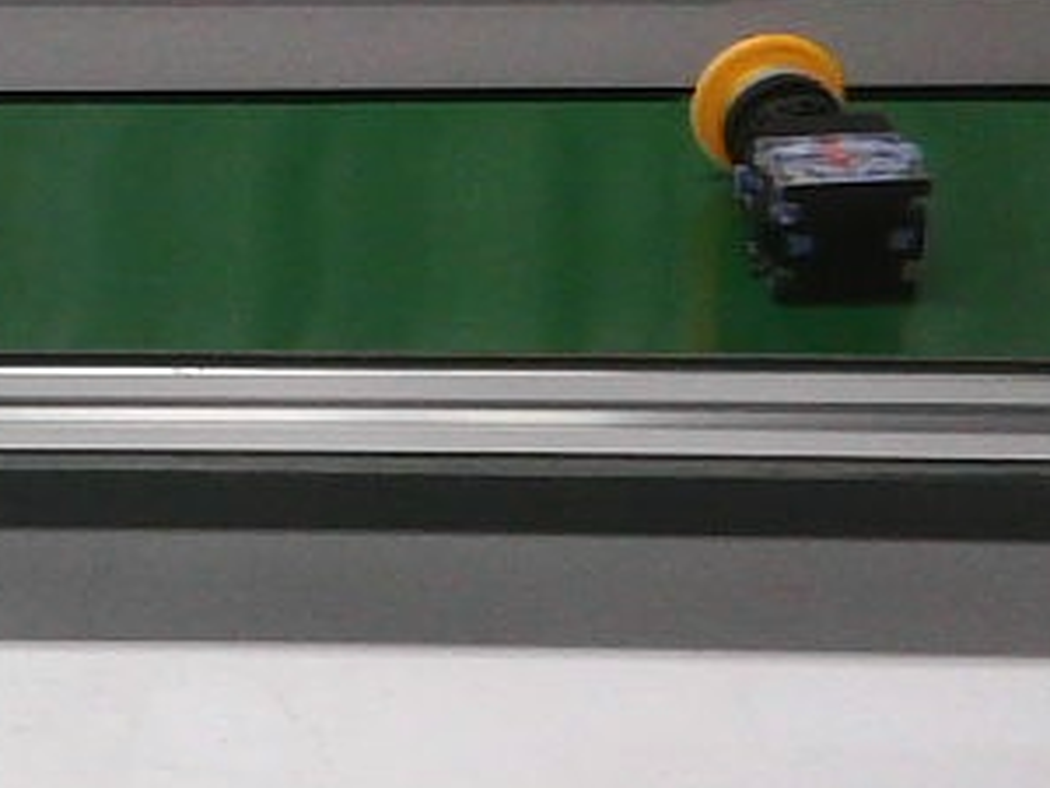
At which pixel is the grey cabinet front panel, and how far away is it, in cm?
(883, 43), 68.0 cm
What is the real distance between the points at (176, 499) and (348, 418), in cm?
8.6
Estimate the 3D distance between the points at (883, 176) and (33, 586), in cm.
21.4
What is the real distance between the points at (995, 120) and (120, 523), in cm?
25.4
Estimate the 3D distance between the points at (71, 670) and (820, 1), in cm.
42.2
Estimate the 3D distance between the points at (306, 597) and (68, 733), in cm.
6.5
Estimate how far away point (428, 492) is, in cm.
43.4
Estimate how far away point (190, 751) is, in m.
0.349
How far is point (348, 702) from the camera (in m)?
0.362
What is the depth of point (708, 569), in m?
0.401
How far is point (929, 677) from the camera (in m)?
0.365
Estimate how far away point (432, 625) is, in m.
0.385
